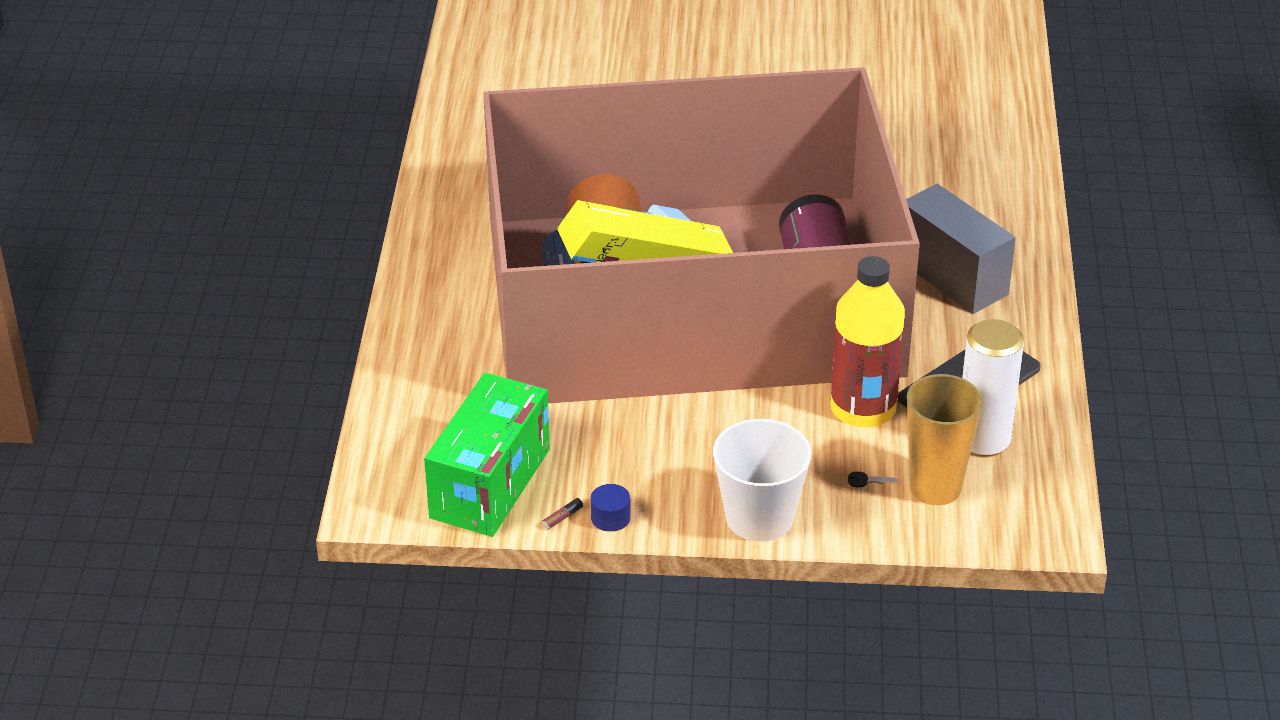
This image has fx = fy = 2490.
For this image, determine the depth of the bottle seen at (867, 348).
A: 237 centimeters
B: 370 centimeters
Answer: A: 237 centimeters
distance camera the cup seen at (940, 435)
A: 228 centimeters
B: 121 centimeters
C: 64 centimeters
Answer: A: 228 centimeters
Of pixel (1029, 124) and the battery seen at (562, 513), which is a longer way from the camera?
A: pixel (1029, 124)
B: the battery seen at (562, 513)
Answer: A: pixel (1029, 124)
